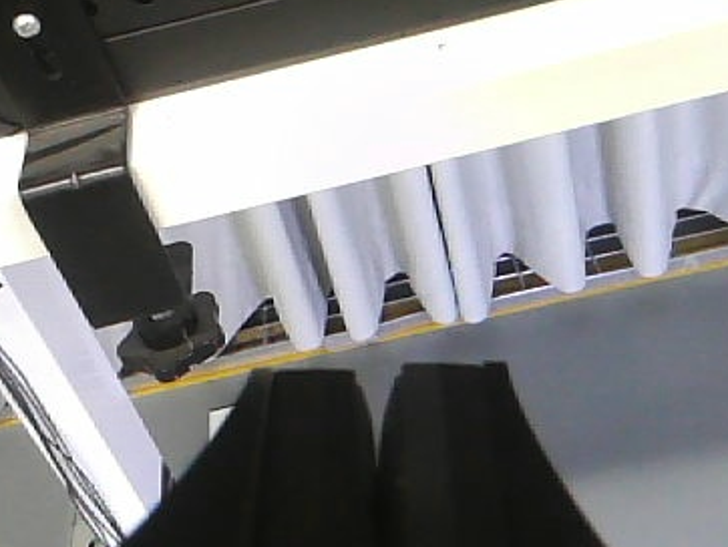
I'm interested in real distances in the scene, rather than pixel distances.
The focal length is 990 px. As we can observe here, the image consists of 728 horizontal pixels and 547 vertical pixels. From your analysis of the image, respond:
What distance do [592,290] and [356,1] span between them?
1.116 meters

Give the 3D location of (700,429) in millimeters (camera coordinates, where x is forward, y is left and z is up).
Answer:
(1182, -394, -181)

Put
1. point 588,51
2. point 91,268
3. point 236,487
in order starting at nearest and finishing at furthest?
1. point 236,487
2. point 588,51
3. point 91,268

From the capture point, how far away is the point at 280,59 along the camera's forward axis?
0.299 meters

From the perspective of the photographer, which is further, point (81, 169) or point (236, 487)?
point (81, 169)

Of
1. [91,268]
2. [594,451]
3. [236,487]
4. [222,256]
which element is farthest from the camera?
[222,256]

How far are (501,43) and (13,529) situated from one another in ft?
3.836

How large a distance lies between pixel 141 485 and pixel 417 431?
771 mm

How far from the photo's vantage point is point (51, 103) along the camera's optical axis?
0.294 metres

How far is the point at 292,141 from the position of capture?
0.285 metres

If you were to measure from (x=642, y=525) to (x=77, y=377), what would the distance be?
2.190 feet

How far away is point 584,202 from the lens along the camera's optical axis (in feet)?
4.261

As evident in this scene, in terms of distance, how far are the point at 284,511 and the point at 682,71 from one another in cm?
23.4

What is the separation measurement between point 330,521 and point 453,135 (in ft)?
0.702

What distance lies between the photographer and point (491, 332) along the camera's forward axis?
1.351 metres

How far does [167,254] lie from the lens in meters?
0.304

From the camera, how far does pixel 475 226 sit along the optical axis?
1.255 meters

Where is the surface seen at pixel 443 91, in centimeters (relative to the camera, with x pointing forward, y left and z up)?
(28.1, -2.3, 5.2)

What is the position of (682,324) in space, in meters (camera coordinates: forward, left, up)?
(1.292, -0.412, -0.066)

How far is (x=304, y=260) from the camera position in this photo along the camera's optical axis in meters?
1.273

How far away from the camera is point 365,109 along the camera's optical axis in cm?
28.3

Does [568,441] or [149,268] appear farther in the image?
[568,441]

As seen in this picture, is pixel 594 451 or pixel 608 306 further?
pixel 608 306
